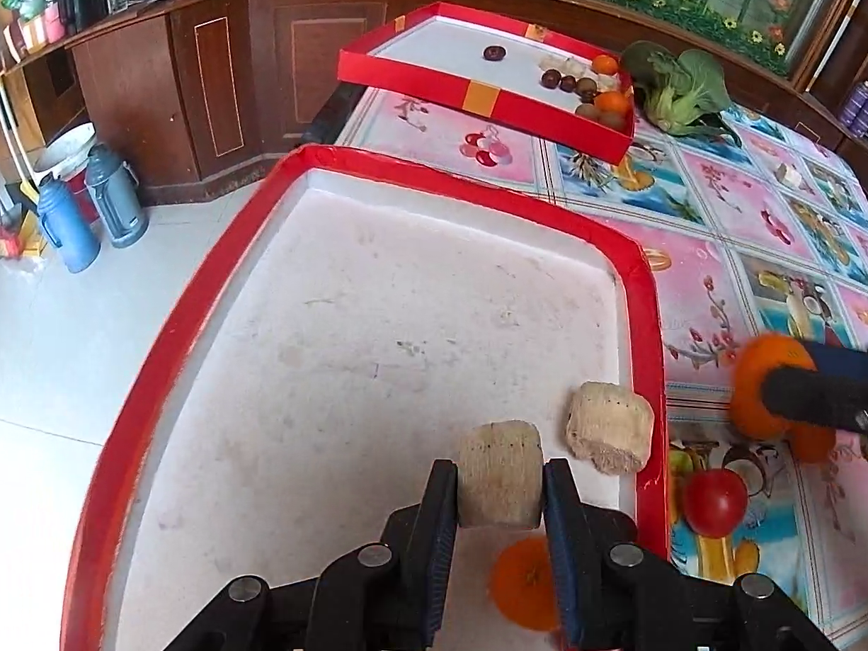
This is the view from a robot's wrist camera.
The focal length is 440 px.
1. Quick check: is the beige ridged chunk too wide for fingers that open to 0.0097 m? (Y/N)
Y.
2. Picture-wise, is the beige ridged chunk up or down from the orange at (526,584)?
up
